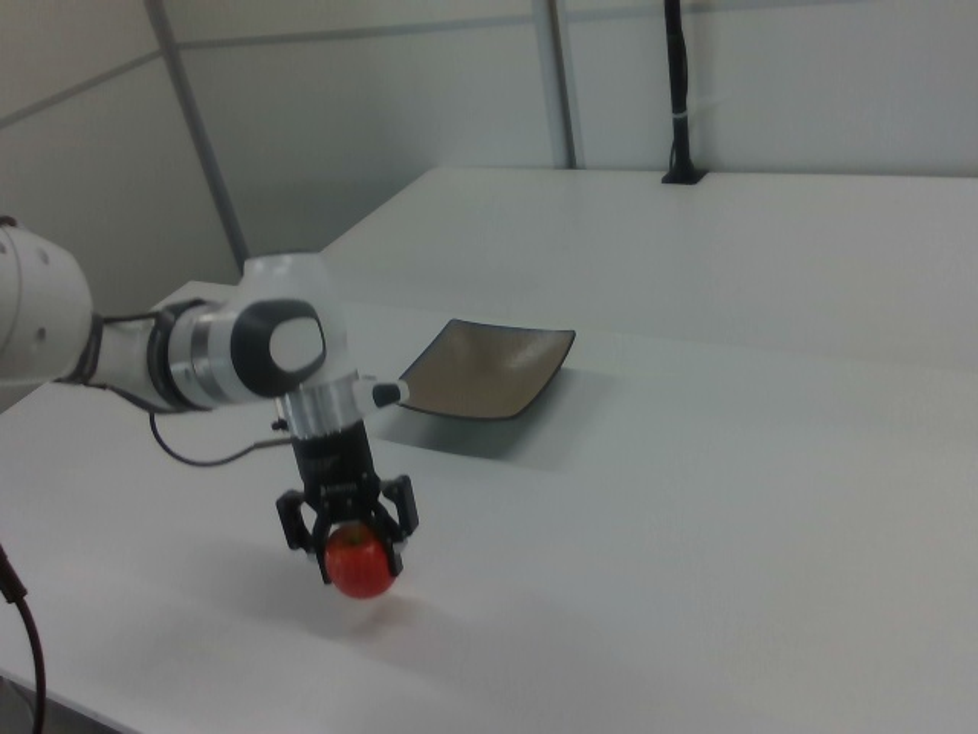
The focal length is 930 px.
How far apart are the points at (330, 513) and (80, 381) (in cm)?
28.5
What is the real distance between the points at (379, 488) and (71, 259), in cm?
40.1
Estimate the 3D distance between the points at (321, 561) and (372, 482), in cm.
10.9
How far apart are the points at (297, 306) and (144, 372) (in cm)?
14.7
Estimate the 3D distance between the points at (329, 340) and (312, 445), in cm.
10.5
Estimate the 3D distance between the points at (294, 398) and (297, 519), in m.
0.152
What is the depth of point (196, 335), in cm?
80.4
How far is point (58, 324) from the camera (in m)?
0.612
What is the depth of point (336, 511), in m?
0.950
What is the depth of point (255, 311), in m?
0.803
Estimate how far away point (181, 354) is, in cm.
81.0
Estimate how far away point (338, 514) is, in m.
0.951
